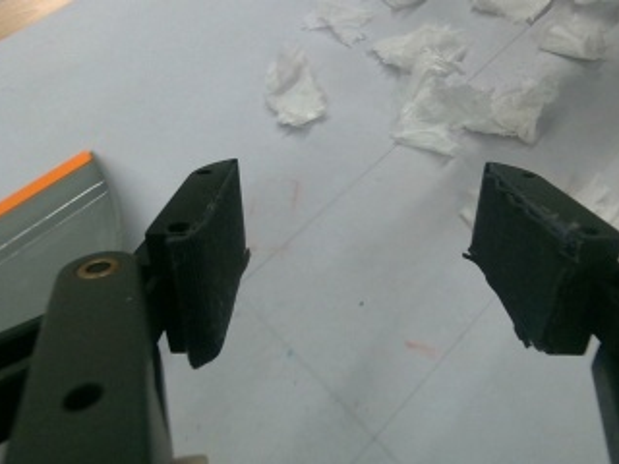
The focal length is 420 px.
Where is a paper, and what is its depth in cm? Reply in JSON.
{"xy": [296, 99], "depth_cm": 25.8}
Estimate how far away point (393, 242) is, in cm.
21.1
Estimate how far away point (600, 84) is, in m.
0.25
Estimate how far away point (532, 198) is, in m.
0.09
